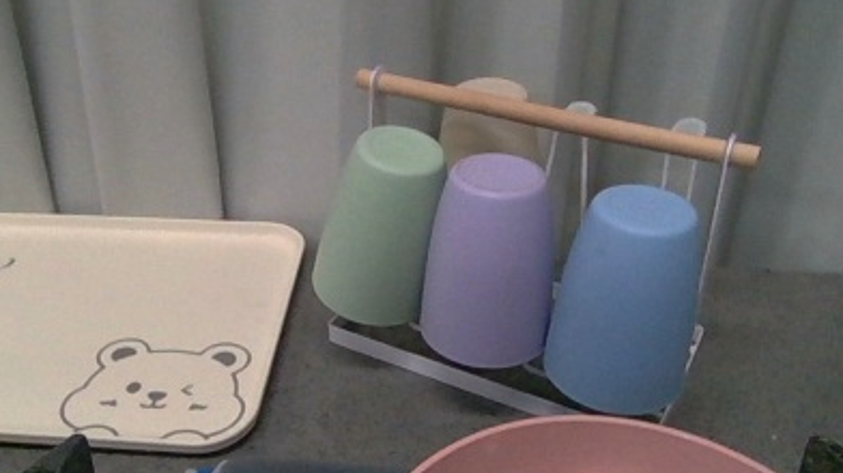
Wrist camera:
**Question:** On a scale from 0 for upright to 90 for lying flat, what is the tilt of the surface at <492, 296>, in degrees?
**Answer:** 3

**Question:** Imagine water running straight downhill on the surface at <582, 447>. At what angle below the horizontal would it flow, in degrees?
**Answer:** 78

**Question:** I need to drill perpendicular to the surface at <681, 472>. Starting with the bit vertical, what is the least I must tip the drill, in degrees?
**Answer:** 79

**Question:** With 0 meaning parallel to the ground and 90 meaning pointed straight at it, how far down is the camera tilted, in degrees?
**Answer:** 29

